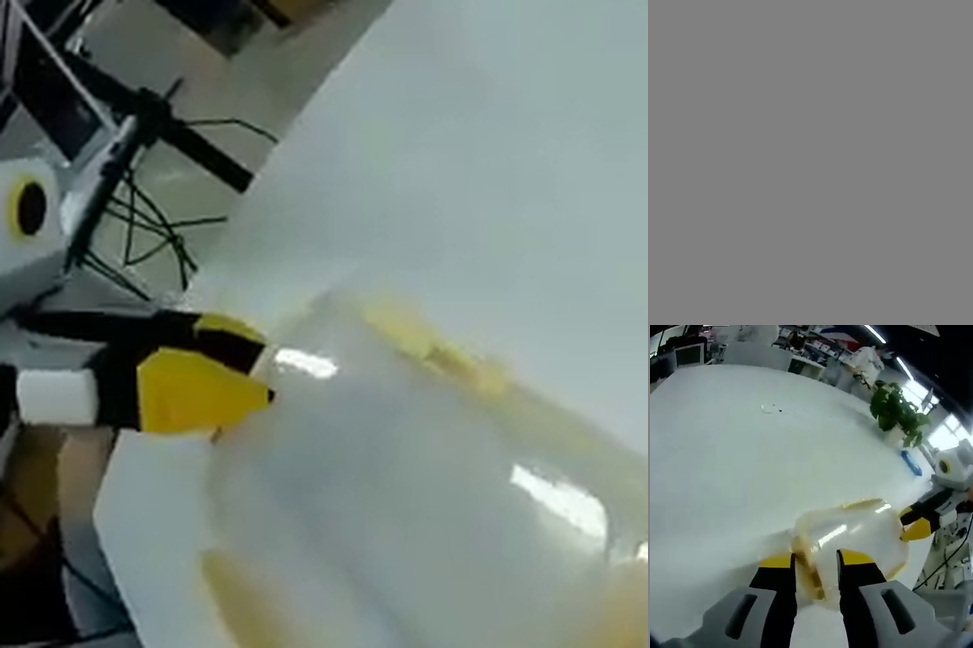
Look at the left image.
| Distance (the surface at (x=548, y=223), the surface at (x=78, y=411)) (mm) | 222 |
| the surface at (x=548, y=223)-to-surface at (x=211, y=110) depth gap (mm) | 4792 |
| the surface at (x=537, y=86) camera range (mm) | 330 |
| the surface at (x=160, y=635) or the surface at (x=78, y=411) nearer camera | surface at (x=78, y=411) |
